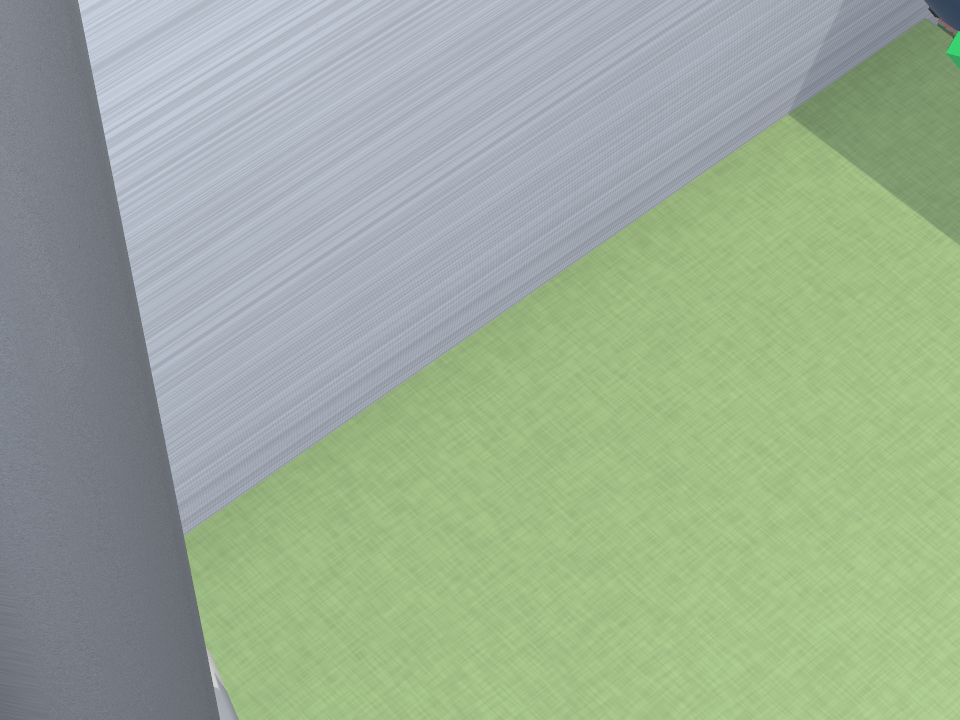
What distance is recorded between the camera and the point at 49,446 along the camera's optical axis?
0.633m

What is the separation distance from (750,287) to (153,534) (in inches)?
22.21

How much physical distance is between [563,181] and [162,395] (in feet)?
0.743

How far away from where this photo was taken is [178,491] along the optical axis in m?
1.101

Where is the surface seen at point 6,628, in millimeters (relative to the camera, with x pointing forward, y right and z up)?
(693, -127, -72)

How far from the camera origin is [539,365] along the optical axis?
1.185m

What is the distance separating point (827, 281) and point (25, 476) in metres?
0.644

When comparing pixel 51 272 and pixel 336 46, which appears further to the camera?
pixel 336 46

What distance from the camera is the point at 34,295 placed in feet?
1.942

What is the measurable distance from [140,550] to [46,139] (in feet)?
0.542

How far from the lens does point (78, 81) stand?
22.40 inches

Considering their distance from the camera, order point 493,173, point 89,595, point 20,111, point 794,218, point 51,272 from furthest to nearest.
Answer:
point 794,218 → point 493,173 → point 89,595 → point 51,272 → point 20,111

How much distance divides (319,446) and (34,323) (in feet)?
1.841

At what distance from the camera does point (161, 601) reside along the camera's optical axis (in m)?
0.722

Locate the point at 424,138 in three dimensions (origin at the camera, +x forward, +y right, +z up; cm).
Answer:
(106.4, -2.3, 9.1)

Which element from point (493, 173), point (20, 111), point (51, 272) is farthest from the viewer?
point (493, 173)

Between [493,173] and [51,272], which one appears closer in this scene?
[51,272]

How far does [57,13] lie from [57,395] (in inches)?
4.40

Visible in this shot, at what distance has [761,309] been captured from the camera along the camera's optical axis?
3.957 feet

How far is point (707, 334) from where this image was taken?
3.926 feet

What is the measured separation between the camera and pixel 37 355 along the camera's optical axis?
60.7 cm

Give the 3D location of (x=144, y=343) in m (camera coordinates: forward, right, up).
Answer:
(0.667, -0.087, 0.004)

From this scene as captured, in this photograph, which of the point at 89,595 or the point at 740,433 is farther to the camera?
the point at 740,433
